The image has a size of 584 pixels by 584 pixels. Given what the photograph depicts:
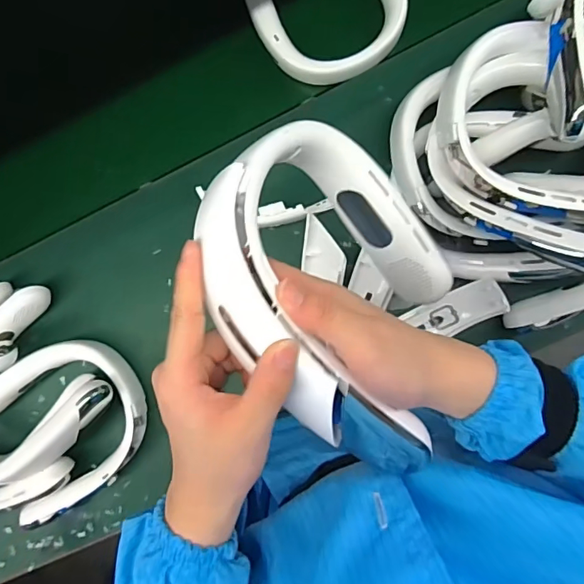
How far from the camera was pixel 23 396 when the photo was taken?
62.8 centimetres

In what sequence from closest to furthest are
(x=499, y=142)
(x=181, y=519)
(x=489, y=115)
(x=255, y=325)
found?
(x=255, y=325) < (x=181, y=519) < (x=499, y=142) < (x=489, y=115)

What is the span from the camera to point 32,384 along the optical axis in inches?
24.45

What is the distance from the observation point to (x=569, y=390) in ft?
0.96

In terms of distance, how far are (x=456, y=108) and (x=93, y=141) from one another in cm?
49.6

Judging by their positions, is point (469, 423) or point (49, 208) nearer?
point (469, 423)

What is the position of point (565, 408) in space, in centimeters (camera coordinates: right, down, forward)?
(15.2, 6.3, 29.1)

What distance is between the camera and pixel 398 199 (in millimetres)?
376

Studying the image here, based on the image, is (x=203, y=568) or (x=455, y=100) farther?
(x=455, y=100)

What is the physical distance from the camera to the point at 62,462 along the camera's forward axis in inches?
23.32

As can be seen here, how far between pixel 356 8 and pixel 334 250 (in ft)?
1.01

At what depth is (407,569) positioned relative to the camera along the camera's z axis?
249mm

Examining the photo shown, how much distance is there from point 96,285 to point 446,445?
49.1 centimetres

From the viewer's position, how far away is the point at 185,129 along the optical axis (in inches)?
25.39

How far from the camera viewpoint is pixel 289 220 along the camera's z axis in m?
0.56

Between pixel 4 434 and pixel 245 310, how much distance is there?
55.1cm

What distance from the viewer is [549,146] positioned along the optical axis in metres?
0.56

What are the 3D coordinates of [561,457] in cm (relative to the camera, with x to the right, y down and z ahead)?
(14.5, 8.7, 28.5)

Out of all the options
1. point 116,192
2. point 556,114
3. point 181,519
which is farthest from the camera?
point 116,192

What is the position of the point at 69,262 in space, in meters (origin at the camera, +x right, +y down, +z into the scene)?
(-0.307, -0.042, 0.636)

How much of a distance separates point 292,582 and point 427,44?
1.882ft

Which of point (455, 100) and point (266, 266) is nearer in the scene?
point (266, 266)

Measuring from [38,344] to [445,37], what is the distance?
2.139 feet
